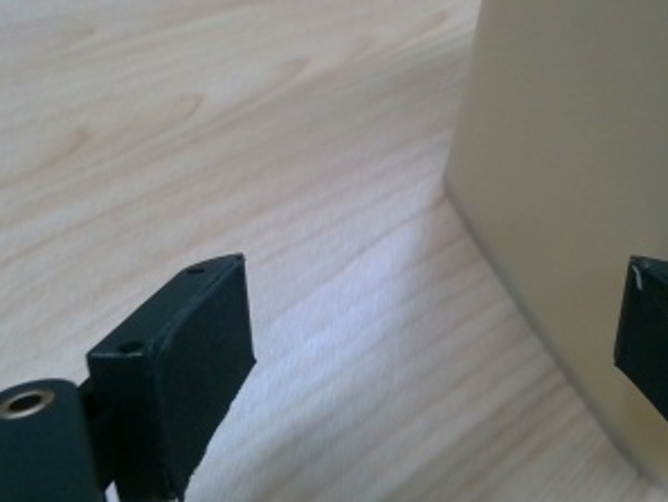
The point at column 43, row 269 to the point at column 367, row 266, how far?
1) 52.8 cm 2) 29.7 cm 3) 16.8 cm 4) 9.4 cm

4

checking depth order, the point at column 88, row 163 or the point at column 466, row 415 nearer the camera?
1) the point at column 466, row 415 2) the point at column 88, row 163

1

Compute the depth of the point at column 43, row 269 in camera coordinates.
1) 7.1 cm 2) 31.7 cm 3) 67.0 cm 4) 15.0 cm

4

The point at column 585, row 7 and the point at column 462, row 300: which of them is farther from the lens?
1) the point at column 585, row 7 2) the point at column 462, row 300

2

